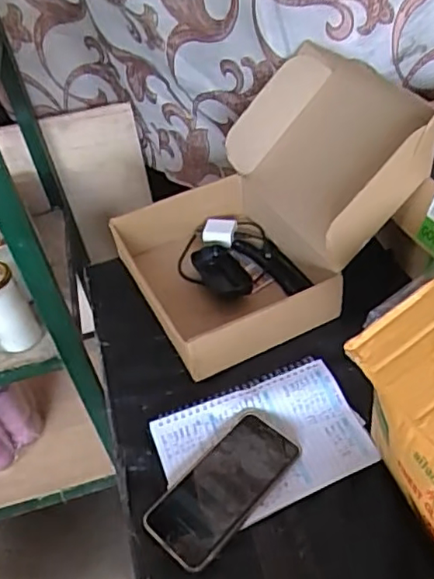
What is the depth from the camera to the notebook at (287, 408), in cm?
62.2
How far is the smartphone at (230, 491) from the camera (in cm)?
58.9
